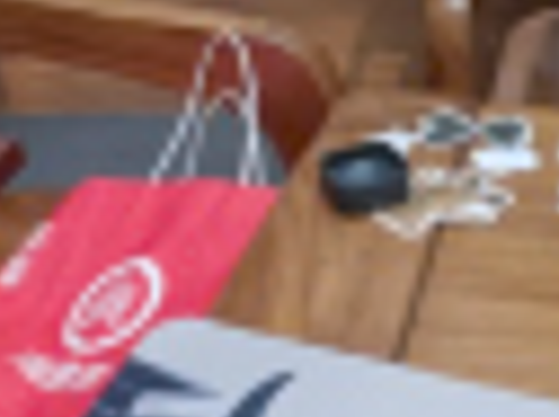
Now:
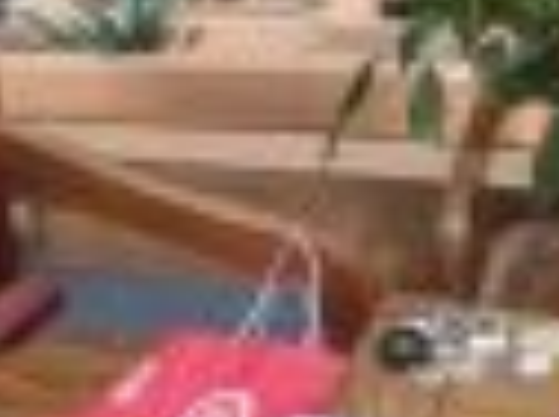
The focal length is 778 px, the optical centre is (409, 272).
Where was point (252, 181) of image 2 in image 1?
out of view
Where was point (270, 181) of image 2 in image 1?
out of view
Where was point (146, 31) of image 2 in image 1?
out of view
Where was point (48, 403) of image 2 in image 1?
out of view
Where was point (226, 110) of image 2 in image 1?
out of view
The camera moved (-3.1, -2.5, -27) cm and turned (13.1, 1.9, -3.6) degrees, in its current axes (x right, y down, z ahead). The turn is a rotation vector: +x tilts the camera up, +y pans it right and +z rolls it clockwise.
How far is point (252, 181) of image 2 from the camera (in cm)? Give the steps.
Same point in image 1: out of view, so can't triangulate
Depth by eye ≈ 184.2 cm
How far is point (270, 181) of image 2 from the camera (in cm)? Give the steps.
Same point in image 1: out of view, so can't triangulate
Depth by eye ≈ 183.0 cm
